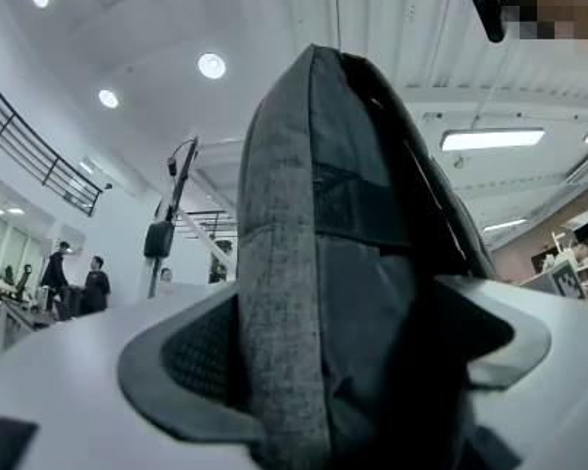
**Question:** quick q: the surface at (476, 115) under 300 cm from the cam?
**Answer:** yes

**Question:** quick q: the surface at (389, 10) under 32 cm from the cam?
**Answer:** no

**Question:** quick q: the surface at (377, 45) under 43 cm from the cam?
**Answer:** no

